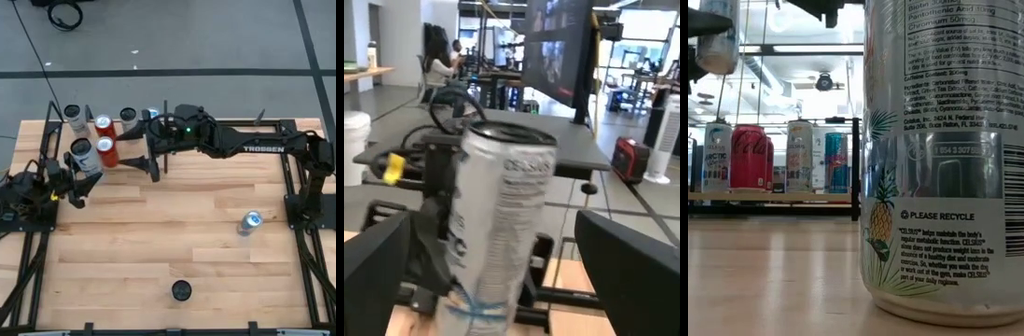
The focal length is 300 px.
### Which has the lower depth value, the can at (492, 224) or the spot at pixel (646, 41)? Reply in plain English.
The can at (492, 224) is closer.

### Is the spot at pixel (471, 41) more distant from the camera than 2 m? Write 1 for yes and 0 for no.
1

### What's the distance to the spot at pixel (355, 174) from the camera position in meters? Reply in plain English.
That's 2.52 m.

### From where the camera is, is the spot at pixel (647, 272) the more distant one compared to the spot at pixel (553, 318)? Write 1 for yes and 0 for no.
0

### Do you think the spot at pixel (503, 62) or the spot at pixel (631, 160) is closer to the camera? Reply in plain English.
It looks like the spot at pixel (631, 160) is nearer.

